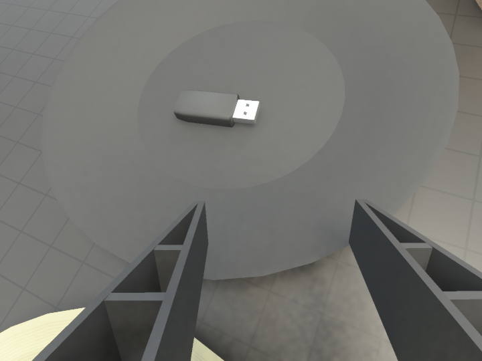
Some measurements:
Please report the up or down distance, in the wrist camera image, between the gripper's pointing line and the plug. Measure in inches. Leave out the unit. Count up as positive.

0.8

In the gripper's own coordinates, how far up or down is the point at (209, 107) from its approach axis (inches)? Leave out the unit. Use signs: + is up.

0.8

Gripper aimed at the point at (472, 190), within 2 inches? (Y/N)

N

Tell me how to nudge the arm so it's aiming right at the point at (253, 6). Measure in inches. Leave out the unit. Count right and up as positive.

[-0.3, 2.9]

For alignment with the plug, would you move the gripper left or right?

left

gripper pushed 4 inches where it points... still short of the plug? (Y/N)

N

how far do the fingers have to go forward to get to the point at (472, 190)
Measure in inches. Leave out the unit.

1.4

